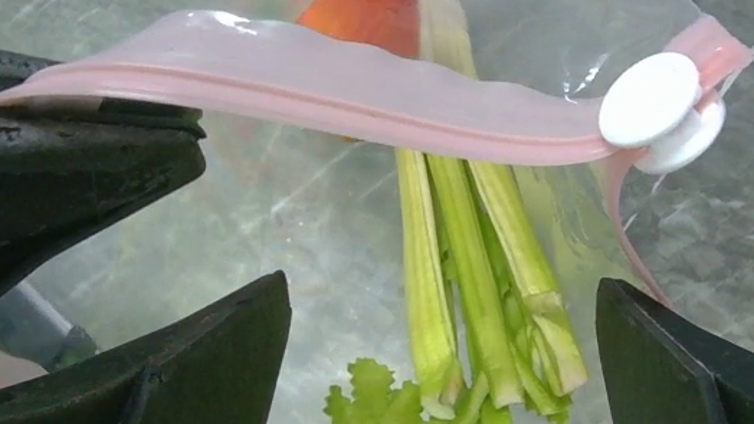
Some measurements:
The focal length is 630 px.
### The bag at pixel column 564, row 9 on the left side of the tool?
No

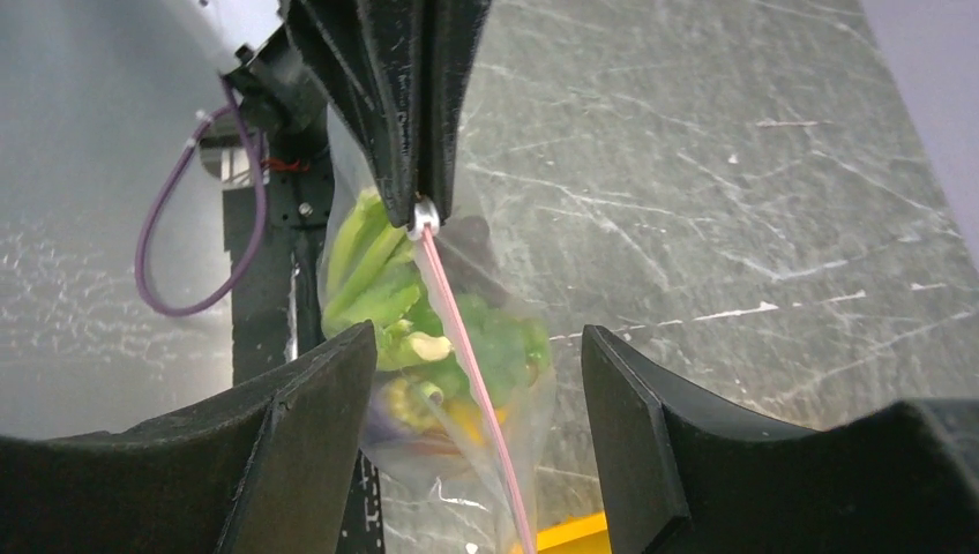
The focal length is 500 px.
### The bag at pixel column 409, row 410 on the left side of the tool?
Yes

